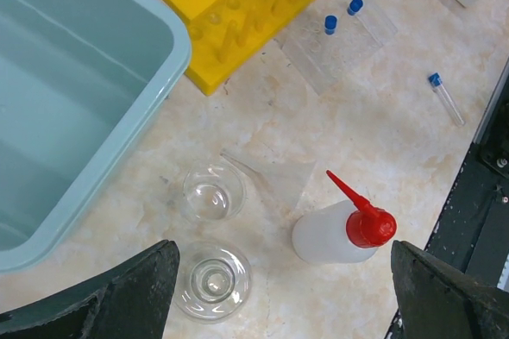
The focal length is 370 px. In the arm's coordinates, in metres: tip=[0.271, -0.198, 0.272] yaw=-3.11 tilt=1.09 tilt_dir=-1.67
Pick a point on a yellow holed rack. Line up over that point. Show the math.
Yellow holed rack: at (232, 21)
Where the gripper would land: (226, 269)
Error right in the image ≈ -0.009 m
Error up in the image ≈ 0.230 m
Image right, in the arm's axes = (cos(yaw), sin(yaw)) = (cos(-3.11), sin(-3.11)) = (-1.000, -0.032)
Image up, in the arm's axes = (-sin(yaw), cos(yaw)) = (0.032, -1.000)
Move = error right · image right + error up · image up = -0.009 · (-1.000, -0.032) + 0.230 · (0.032, -1.000) = (0.016, -0.230) m
Target = tip + move = (0.271, -0.198) + (0.016, -0.230) = (0.287, -0.428) m
Length of the move = √(0.016² + (-0.230)²) = 0.231 m
Lined up already (within 0.02 m)? 0.231 ≥ 0.02, so no
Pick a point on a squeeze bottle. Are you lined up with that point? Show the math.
Squeeze bottle: at (342, 232)
Where the gripper would land: (226, 269)
Error right in the image ≈ 0.090 m
Error up in the image ≈ 0.030 m
Image right, in the arm's axes = (cos(yaw), sin(yaw)) = (cos(-3.11), sin(-3.11)) = (-1.000, -0.032)
Image up, in the arm's axes = (-sin(yaw), cos(yaw)) = (0.032, -1.000)
Move = error right · image right + error up · image up = 0.090 · (-1.000, -0.032) + 0.030 · (0.032, -1.000) = (-0.089, -0.033) m
Target = tip + move = (0.271, -0.198) + (-0.089, -0.033) = (0.182, -0.231) m
Length of the move = √((-0.089)² + (-0.033)²) = 0.095 m
Lined up (within 0.02 m)? 0.095 ≥ 0.02, so no
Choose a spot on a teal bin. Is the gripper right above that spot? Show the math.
Teal bin: at (47, 72)
Where the gripper would land: (226, 269)
Error right in the image ≈ -0.188 m
Error up in the image ≈ 0.194 m
Image right, in the arm's axes = (cos(yaw), sin(yaw)) = (cos(-3.11), sin(-3.11)) = (-1.000, -0.032)
Image up, in the arm's axes = (-sin(yaw), cos(yaw)) = (0.032, -1.000)
Move = error right · image right + error up · image up = -0.188 · (-1.000, -0.032) + 0.194 · (0.032, -1.000) = (0.194, -0.188) m
Target = tip + move = (0.271, -0.198) + (0.194, -0.188) = (0.465, -0.386) m
Length of the move = √(0.194² + (-0.188)²) = 0.270 m
Lined up (within 0.02 m)? 0.270 ≥ 0.02, so no
